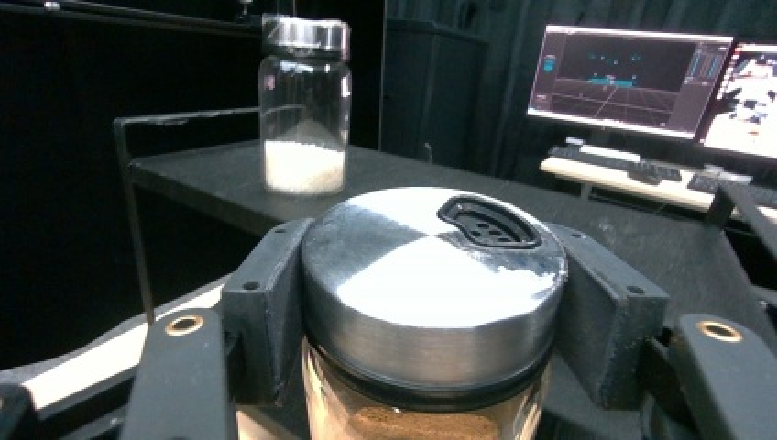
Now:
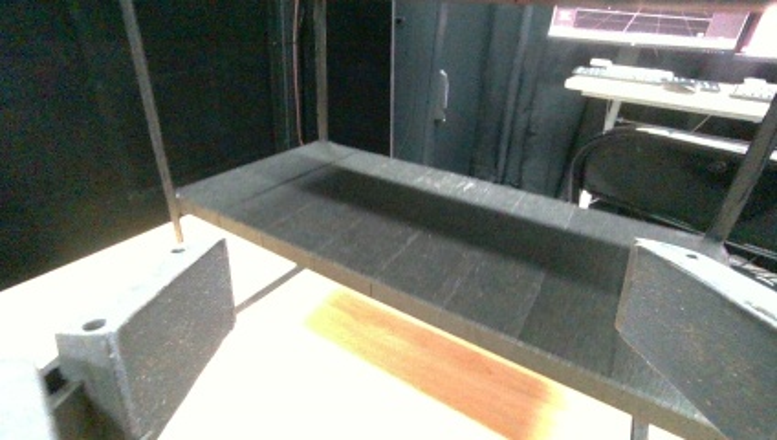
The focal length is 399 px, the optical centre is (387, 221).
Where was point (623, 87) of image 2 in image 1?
[594, 171]
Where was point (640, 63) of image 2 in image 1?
[610, 144]
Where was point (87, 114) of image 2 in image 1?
[81, 183]
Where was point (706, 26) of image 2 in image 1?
[667, 118]
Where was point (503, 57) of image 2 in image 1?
[485, 128]
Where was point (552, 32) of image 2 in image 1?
[530, 111]
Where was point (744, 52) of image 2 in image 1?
[702, 143]
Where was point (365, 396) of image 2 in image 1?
out of view
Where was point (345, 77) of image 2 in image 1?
hidden
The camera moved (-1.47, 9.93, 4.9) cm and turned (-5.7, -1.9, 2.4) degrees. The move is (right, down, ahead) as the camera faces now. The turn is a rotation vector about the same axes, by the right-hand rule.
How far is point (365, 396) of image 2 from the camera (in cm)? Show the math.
Match in image 1: out of view, so can't triangulate
Estimated depth ≈ 28.8 cm
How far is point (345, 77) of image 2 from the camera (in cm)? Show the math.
Match in image 1: hidden, so can't triangulate
Estimated depth ≈ 140.5 cm
